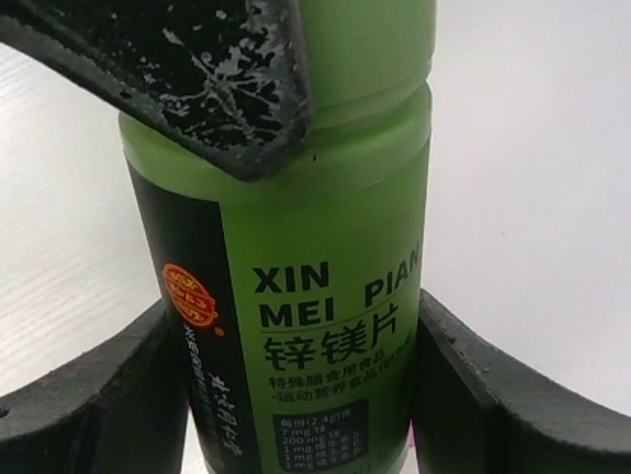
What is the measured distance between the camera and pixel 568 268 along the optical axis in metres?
0.451

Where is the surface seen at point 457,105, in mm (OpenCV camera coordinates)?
(107, -100, 445)

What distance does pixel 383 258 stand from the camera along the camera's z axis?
0.310 ft

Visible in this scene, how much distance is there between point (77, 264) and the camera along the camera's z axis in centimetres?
36.9

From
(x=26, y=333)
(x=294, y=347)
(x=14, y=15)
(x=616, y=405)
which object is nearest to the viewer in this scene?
(x=14, y=15)

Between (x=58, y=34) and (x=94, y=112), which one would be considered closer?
(x=58, y=34)

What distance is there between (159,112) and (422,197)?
0.155 feet

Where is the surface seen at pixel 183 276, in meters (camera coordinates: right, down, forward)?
(-0.021, 0.006, 0.096)

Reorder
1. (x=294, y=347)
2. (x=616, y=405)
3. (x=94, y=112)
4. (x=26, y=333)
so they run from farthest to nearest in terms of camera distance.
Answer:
1. (x=616, y=405)
2. (x=94, y=112)
3. (x=26, y=333)
4. (x=294, y=347)

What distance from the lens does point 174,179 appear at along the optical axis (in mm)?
84

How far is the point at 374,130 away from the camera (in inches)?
3.22

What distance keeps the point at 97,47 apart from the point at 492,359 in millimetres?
75

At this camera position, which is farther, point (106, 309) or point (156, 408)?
point (106, 309)

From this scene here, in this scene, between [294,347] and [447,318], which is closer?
[294,347]

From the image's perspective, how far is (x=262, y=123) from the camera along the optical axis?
73 mm

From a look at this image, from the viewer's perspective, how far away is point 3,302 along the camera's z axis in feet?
1.169

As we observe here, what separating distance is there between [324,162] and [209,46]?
22 millimetres

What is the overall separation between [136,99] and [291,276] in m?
0.034

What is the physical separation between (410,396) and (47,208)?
12.21 inches

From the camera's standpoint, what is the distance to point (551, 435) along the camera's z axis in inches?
2.55

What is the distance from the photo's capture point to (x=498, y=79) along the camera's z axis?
456 mm

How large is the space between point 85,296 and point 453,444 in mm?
316

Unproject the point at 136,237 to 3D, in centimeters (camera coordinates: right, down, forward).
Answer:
(-11.4, 0.0, 37.9)
